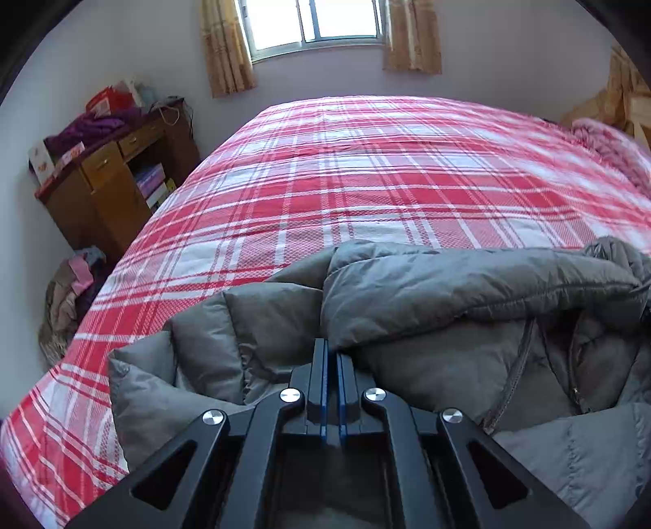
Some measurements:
Judge whether the spot at (505,388) lies more than 7 inches away from the camera. No
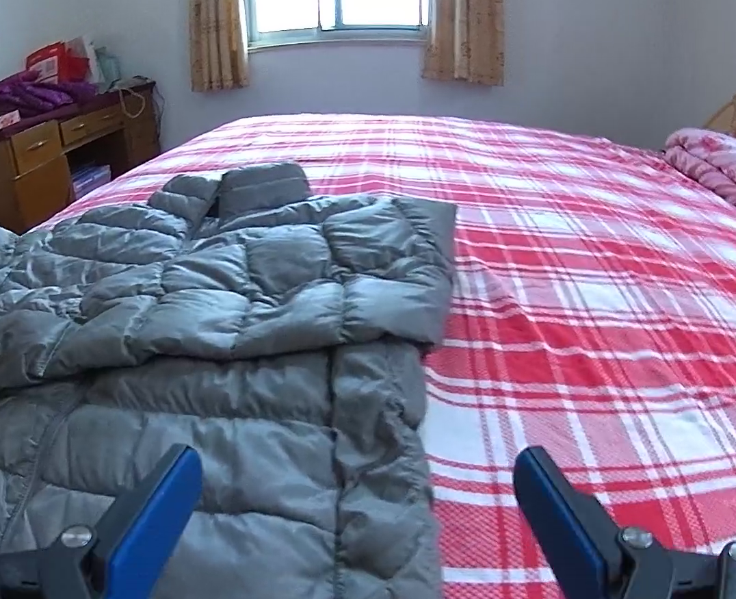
Judge whether the spot at (331,99) lies more than 100 inches away from the camera. No
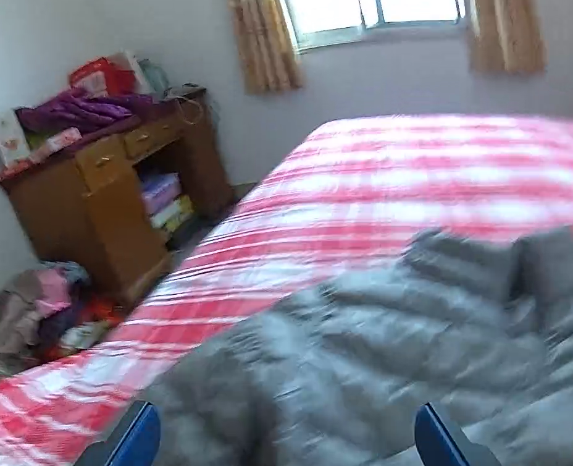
Judge whether the spot at (351,408) lies more than 3 inches away from the camera. Yes
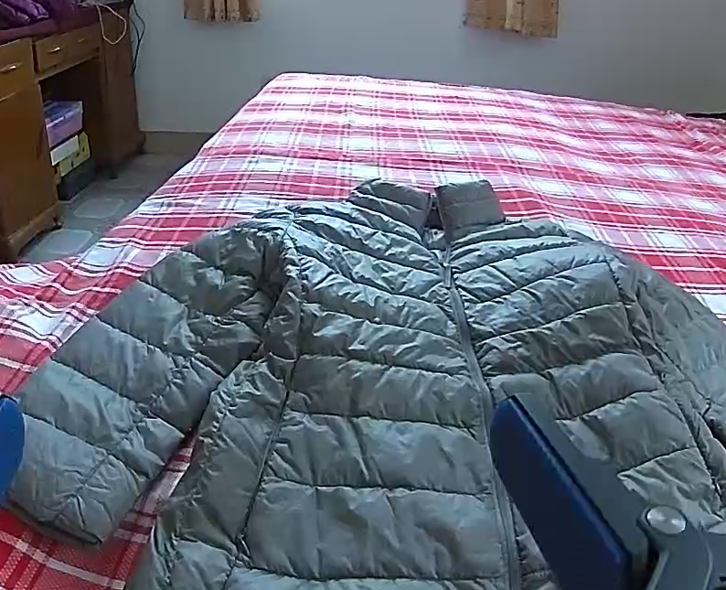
Judge whether the spot at (398,43) lies more than 50 inches away from the camera. Yes
